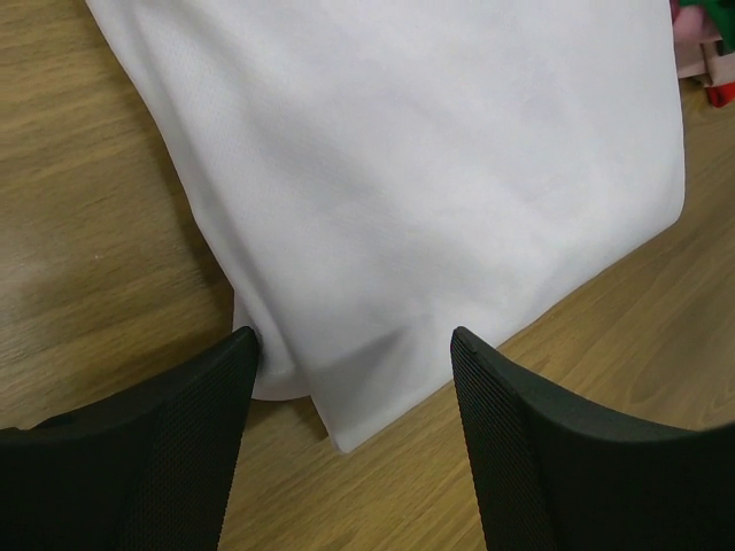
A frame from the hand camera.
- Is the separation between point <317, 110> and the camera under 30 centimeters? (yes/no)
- yes
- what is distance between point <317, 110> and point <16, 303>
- about 10.3 centimeters
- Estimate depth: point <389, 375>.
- about 16.0 centimeters
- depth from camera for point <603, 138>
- about 20.4 centimeters
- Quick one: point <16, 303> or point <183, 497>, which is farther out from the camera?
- point <16, 303>
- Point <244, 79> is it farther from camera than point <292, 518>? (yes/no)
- no
